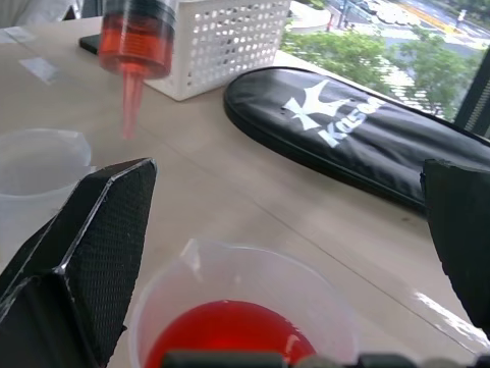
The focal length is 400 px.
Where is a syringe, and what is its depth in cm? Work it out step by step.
Pixel: (137, 40)
Opposite edges: (103, 18), (175, 27)
Span in the image = √((175 − 103)² + (27 − 18)²) = 73 px
Real span ≈ 3.8 cm
Distance = focal length × real span ÷ span in the image = 400 × 3.8 ÷ 73 = 20.8 cm
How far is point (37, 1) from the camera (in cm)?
91.9
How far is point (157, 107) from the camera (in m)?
0.497
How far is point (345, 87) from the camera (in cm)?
55.5
